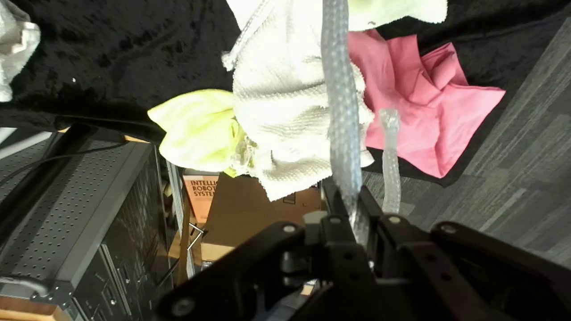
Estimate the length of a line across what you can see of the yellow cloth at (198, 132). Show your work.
Real size ≈ 11.4 cm
Opposite edges: (187, 93), (210, 171)
Size in pixels = √((210 - 187)² + (171 - 93)²) = 81 px
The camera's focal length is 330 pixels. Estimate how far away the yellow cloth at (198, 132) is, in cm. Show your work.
Distance from the camera = focal length × real size / size in pixels = 330 × 11.4 / 81 = 46.4 cm
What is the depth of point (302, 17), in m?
0.337
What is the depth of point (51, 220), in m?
1.069
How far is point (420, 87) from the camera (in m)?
0.404
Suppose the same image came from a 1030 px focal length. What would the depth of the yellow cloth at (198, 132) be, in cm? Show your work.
Distance from the camera = focal length × real size / size in pixels = 1030 × 11.4 / 81 = 145.0 cm
